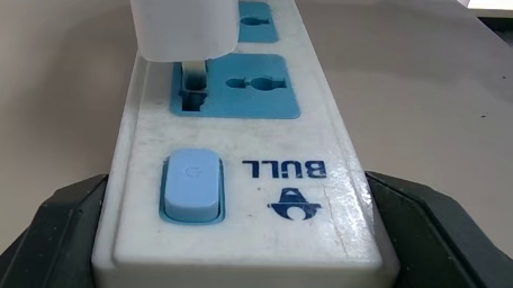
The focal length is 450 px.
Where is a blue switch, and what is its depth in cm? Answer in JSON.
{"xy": [192, 183], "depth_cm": 8.9}
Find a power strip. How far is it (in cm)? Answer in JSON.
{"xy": [297, 251], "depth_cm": 8.1}
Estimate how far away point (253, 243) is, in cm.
8.2
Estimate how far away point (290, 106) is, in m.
0.12
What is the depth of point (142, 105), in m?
0.12
